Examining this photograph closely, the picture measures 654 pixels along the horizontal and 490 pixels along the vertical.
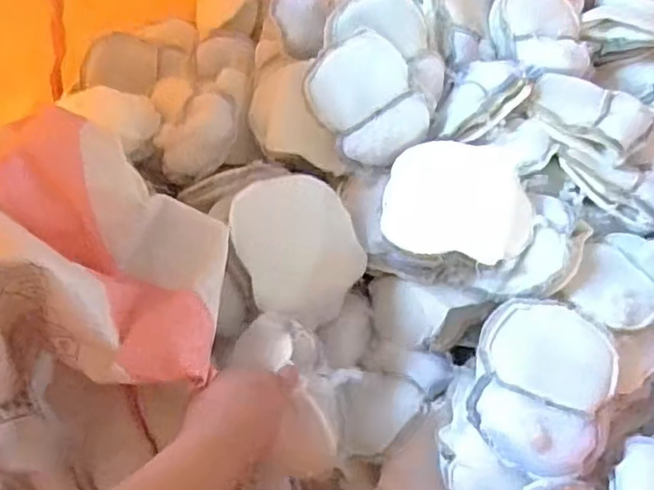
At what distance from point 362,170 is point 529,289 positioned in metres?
0.257

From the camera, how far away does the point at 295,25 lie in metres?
0.851

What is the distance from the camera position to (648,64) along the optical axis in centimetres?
93.1

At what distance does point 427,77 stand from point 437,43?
0.191ft

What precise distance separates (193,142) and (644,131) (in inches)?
22.96

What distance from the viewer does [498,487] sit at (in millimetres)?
606

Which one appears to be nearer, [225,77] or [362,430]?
[362,430]

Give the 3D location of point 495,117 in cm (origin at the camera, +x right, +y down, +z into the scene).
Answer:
(20.9, -15.8, 75.8)

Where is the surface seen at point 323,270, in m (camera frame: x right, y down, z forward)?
(-0.004, 0.030, 0.721)

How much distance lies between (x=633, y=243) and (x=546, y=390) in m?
0.235

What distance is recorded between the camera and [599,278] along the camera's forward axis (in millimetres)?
682

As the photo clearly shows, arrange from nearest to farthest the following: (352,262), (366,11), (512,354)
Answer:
(512,354), (352,262), (366,11)

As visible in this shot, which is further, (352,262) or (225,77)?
(225,77)

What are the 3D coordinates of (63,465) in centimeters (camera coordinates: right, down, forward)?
(-24.4, 20.6, 59.4)

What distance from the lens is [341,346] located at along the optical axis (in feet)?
2.507

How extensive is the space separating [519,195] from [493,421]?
257 millimetres

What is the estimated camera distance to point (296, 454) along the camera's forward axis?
72.3cm

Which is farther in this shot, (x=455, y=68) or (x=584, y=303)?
(x=455, y=68)

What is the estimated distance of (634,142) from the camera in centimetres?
78.1

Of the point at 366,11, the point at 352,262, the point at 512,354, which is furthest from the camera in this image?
the point at 366,11

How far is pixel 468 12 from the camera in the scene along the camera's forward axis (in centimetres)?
88.5

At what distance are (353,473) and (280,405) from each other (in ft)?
0.693

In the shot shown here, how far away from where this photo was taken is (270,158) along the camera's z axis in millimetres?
816
